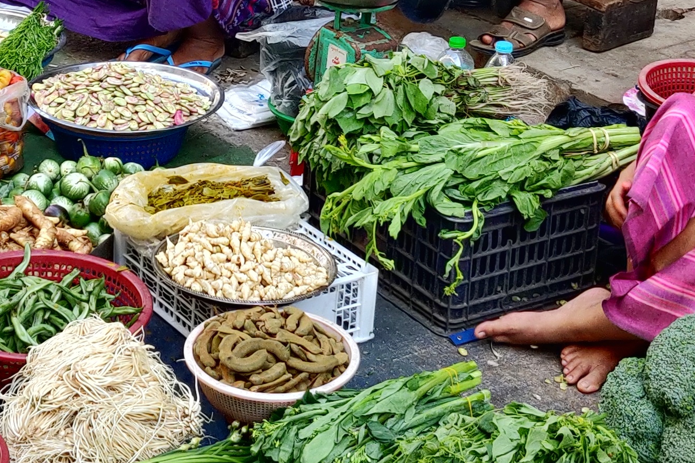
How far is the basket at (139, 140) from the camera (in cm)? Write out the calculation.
Edges: (31, 91), (215, 111)
Physical size ≈ 37.6 cm
Apparent size = sqrt((215 - 31)^2 + (111 - 91)^2) = 185 px
Focal length ≈ 1740 px
Distance from the camera = focal length * physical size / apparent size = 1740 * 37.6 / 185 = 353.6 cm
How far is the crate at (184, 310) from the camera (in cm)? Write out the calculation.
Edges: (117, 260), (378, 275)
Physical size ≈ 44.2 cm
Apparent size = sqrt((378 - 117)^2 + (275 - 260)^2) = 261 px
Distance from the camera = focal length * physical size / apparent size = 1740 * 44.2 / 261 = 294.7 cm
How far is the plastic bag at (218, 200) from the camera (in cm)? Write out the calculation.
Edges: (105, 209), (305, 194)
Physical size ≈ 32.1 cm
Apparent size = sqrt((305 - 105)^2 + (209 - 194)^2) = 201 px
Distance from the camera = focal length * physical size / apparent size = 1740 * 32.1 / 201 = 277.9 cm
